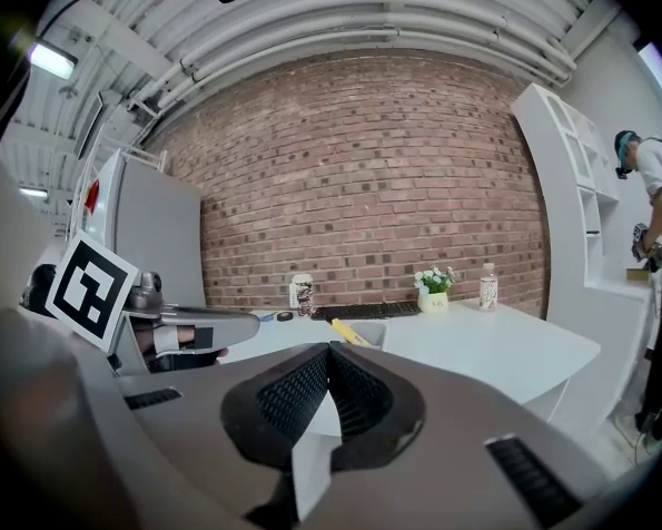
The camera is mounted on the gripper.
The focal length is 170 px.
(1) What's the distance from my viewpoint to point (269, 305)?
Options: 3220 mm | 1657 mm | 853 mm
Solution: 853 mm
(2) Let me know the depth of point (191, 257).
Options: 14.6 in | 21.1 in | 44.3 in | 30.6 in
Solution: 30.6 in
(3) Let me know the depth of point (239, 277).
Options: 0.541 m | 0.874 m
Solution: 0.874 m
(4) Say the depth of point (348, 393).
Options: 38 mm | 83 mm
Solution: 83 mm
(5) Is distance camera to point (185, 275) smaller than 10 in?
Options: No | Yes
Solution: No
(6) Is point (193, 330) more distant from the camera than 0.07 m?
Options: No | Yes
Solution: Yes
